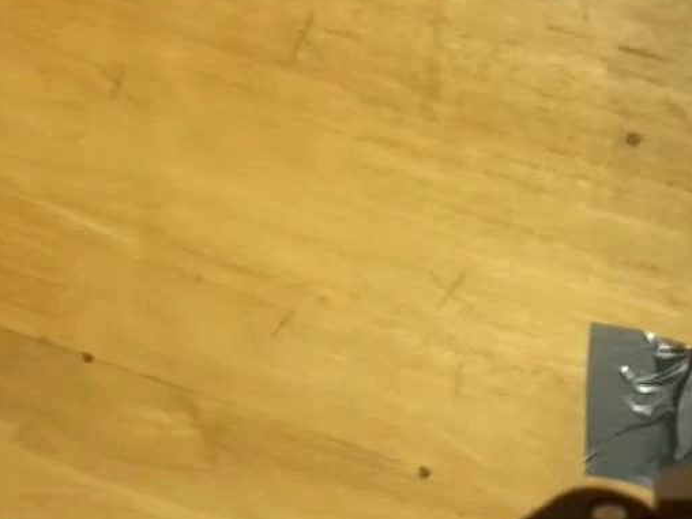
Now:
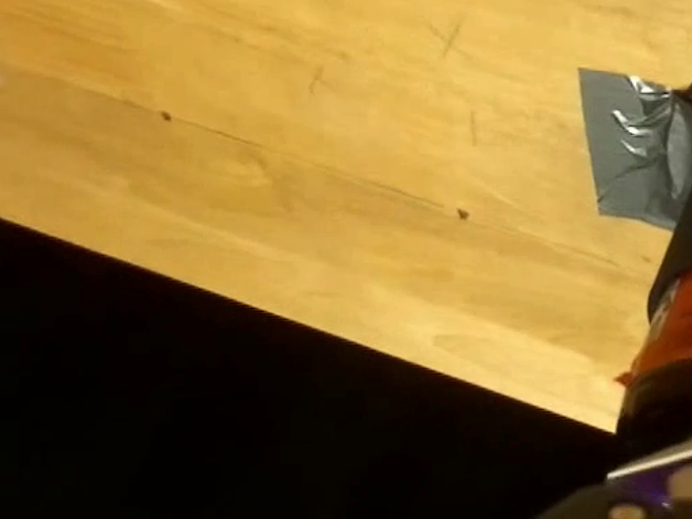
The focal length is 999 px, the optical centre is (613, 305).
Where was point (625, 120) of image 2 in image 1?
[634, 377]
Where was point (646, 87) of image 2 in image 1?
[663, 344]
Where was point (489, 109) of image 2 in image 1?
[479, 361]
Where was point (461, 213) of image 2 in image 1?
[422, 471]
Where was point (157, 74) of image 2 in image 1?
[88, 311]
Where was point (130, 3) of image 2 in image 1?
[77, 235]
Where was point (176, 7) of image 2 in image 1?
[134, 242]
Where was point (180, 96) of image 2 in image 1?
[110, 335]
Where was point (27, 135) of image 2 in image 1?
out of view
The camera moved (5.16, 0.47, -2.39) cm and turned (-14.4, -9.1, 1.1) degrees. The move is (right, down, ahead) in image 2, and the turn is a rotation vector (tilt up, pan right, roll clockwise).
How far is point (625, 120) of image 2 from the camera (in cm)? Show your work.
Match in image 1: (634, 377)
Lens distortion: small
Without the rotation = (634, 377) rotated by (14.4, 9.1, -1.1) degrees = (796, 120)
Parallax in x = 796 − 625 = 171 px
Pixels from centre = 796 − 613 = 183 px
Depth = (focal length × move right − pixels from centre × move ahead) / parallax = (999 × 5.16 − 183 × (-2.39)) / 171 = (5154.84 − (-437.37)) / 171 = 5592.21 / 171 = 32.7 cm
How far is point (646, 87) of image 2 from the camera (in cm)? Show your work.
Match in image 1: (663, 344)
Lens distortion: small
Without the rotation = (663, 344) rotated by (14.4, 9.1, -1.1) degrees = (827, 85)
Parallax in x = 827 − 646 = 181 px
Pixels from centre = 827 − 613 = 214 px
Depth = (focal length × move right − pixels from centre × move ahead) / parallax = (999 × 5.16 − 214 × (-2.39)) / 181 = (5154.84 − (-511.46)) / 181 = 5666.3 / 181 = 31.3 cm
